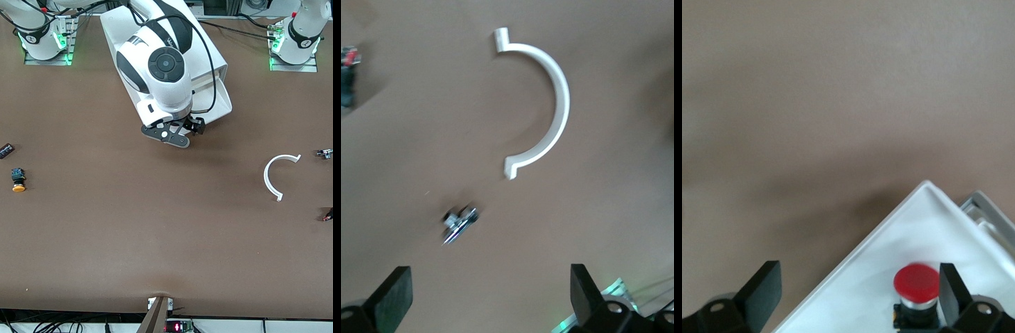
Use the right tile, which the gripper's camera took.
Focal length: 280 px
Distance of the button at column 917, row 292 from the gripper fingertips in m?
0.088 m
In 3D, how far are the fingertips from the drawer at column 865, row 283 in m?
0.111 m
